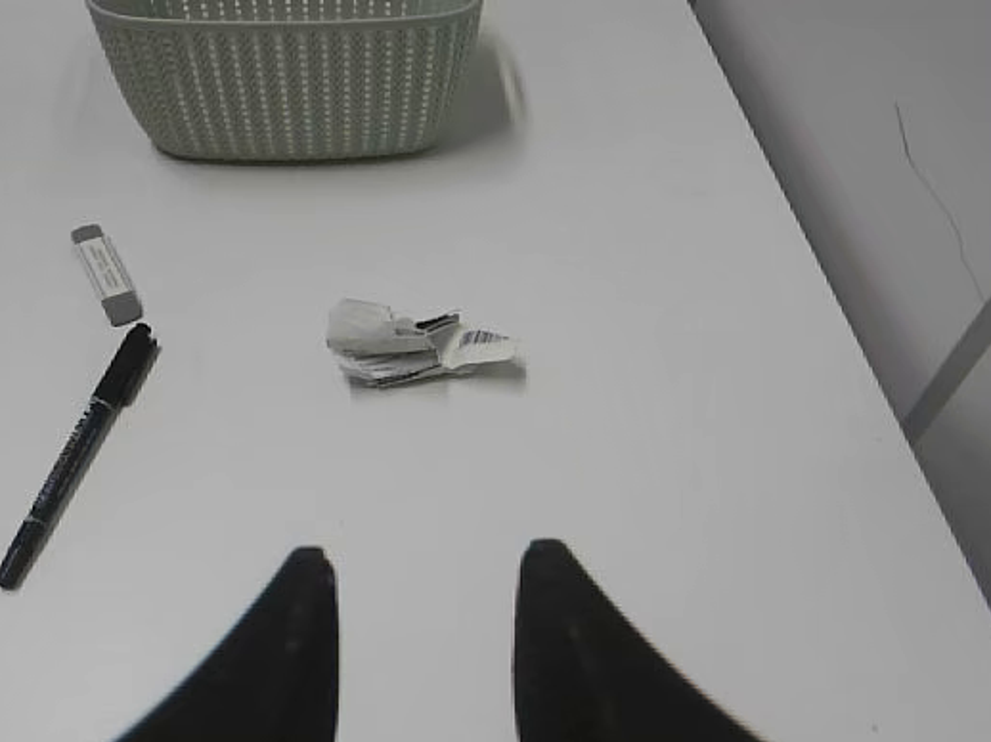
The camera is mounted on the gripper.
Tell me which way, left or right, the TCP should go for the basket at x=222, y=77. left
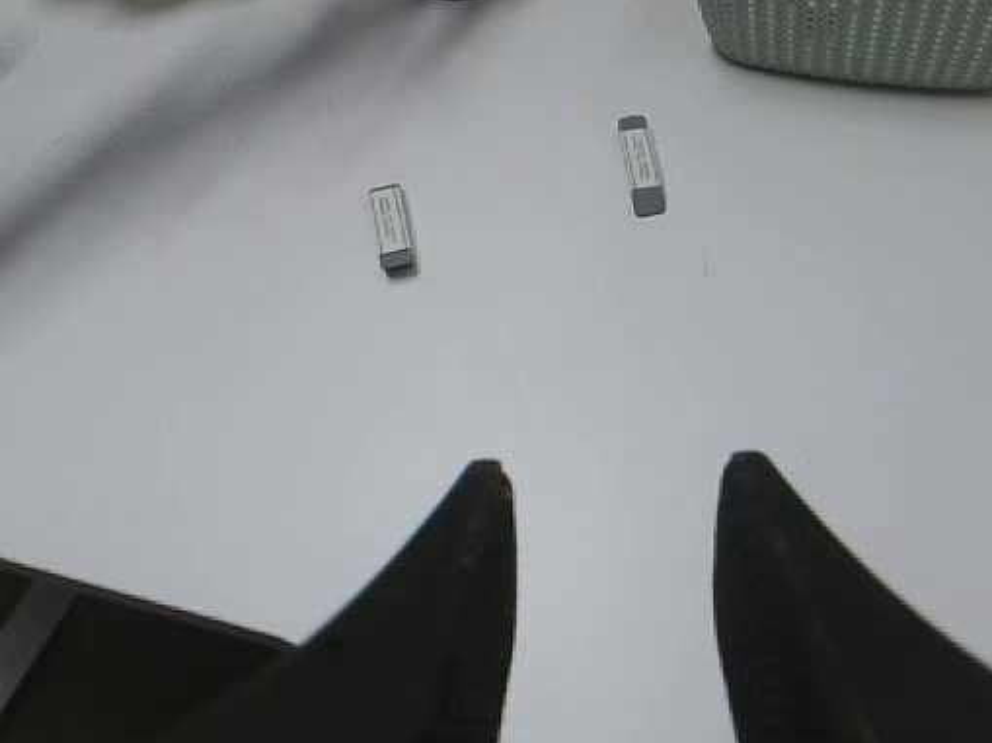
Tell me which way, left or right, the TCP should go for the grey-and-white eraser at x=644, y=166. right
